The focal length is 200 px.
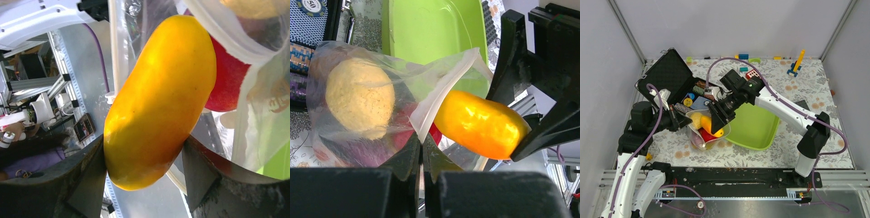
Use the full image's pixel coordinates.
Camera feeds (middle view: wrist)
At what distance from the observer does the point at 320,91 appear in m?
0.23

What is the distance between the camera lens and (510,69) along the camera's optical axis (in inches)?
7.80

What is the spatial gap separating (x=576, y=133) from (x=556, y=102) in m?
0.05

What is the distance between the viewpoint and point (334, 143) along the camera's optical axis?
0.734 ft

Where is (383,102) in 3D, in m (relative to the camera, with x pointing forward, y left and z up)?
(0.199, 0.054, 0.006)

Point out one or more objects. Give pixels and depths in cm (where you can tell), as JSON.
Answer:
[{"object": "lime-green tray", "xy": [435, 27], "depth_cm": 49.3}, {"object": "zipper", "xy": [442, 98]}, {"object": "zip-top bag", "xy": [430, 73]}, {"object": "yellowish ball", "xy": [360, 98], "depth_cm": 19.7}]

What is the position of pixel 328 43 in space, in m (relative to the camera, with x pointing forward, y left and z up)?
(0.279, 0.158, 0.097)

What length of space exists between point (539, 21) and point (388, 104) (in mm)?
156

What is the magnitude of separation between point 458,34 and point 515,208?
0.56 meters

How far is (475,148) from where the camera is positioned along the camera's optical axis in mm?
187

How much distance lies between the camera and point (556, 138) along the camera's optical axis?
0.632ft

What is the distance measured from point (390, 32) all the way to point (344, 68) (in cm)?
15.1

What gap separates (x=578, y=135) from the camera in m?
0.19

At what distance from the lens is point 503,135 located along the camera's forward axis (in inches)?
6.99

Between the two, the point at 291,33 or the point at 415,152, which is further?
the point at 291,33

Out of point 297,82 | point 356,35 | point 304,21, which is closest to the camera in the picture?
point 297,82

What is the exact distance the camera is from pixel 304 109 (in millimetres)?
271

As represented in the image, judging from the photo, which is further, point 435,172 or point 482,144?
point 482,144
